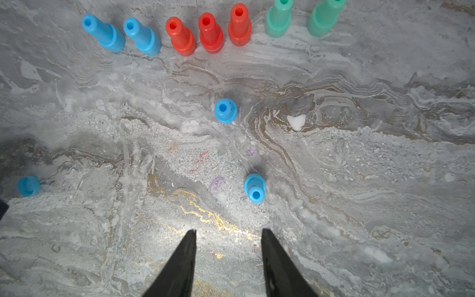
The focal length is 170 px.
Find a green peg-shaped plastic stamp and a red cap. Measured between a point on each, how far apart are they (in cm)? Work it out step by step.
Green peg-shaped plastic stamp: pixel (324, 16), depth: about 16.7 cm
Red cap: pixel (183, 42), depth: about 18.1 cm
Difference across the image: about 14.6 cm
Depth difference = 18.1 - 16.7 = 1.4 cm
Straight-line distance = sqrt(difference across the image^2 + depth difference^2) = sqrt(14.6^2 + 1.4^2) = 14.7 cm
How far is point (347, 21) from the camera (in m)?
0.186
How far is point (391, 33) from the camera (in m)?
0.182
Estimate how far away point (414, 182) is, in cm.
19.1
